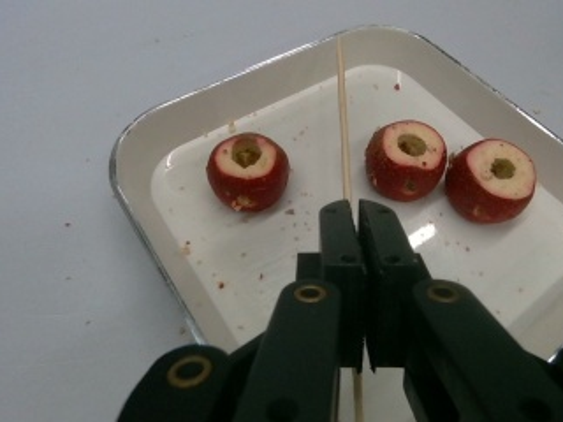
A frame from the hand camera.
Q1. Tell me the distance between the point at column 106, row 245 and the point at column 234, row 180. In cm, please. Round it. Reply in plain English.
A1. The distance of the point at column 106, row 245 from the point at column 234, row 180 is about 5cm.

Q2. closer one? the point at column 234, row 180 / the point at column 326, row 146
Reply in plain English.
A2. In the comparison between the point at column 234, row 180 and the point at column 326, row 146, the closer to the camera is the point at column 234, row 180.

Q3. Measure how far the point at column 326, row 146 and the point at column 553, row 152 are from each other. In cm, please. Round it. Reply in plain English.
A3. The segment joining the point at column 326, row 146 and the point at column 553, row 152 has a length of 9cm.

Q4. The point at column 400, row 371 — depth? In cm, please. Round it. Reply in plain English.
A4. The distance from the camera to the point at column 400, row 371 is 11cm.

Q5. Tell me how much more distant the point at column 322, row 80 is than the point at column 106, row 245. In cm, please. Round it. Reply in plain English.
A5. From the viewpoint, the point at column 322, row 80 is farther than the point at column 106, row 245 by approximately 4cm.

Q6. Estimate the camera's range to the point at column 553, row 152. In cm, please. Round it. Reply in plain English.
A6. The depth at the point at column 553, row 152 is 14cm.

